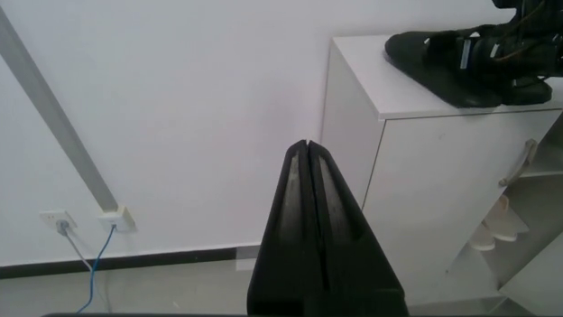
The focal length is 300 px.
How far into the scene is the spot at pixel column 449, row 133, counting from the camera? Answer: 379 mm
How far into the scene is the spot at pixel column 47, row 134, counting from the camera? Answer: 658 mm
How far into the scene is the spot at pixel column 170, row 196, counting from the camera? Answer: 819 mm
